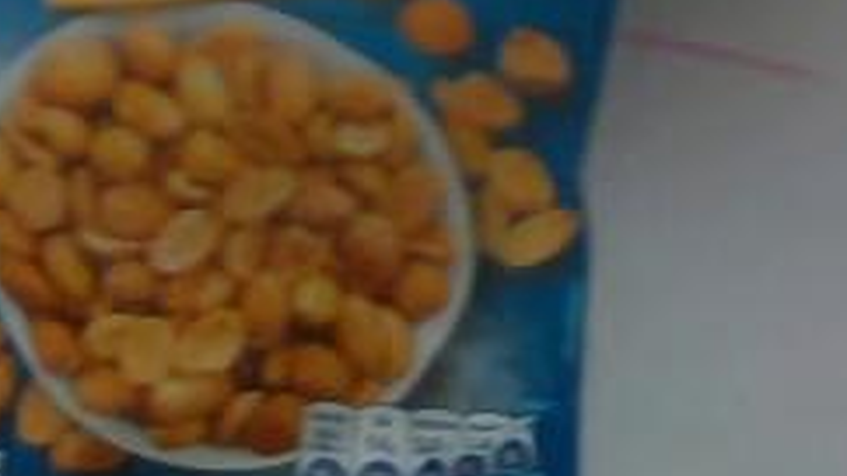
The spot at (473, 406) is 27 mm above the work surface.
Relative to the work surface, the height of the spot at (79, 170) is 30 mm.
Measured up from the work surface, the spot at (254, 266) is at 26 mm.
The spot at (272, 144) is 34 mm above the work surface.
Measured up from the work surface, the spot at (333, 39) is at 39 mm.
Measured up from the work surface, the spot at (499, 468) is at 25 mm.
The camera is 377 mm above the work surface.
